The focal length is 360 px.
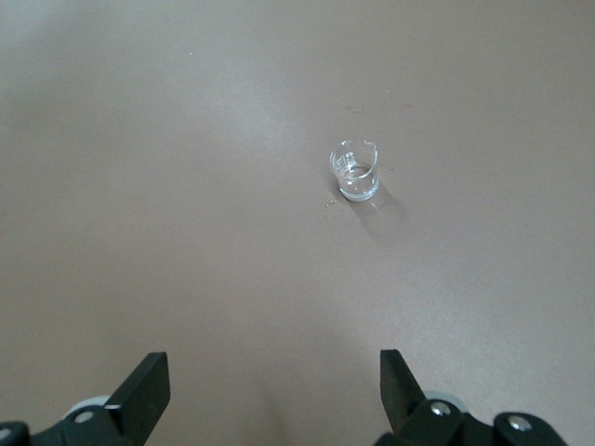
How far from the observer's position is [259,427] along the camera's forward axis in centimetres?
35.2

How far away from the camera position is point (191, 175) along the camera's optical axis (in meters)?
0.488

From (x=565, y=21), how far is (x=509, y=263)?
0.307m

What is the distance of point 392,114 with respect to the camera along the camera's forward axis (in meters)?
0.440

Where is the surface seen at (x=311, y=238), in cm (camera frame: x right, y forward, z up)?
(1.4, 41.1, -1.6)

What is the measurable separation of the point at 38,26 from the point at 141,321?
2.291 feet

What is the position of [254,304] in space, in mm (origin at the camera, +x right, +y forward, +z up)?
(-50, 400, -89)

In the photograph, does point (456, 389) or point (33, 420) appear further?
point (33, 420)

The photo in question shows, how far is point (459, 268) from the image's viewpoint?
0.357 metres

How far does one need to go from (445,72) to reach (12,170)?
681 mm

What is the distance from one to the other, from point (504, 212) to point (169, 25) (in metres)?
0.605

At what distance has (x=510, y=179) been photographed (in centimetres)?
37.4

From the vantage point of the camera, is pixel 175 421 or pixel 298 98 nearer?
pixel 175 421

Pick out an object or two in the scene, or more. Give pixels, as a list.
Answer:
- glass [355,169]

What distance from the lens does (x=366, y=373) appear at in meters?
0.345

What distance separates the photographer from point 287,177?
44.8 centimetres

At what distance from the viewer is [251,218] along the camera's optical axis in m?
0.440

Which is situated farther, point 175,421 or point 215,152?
point 215,152
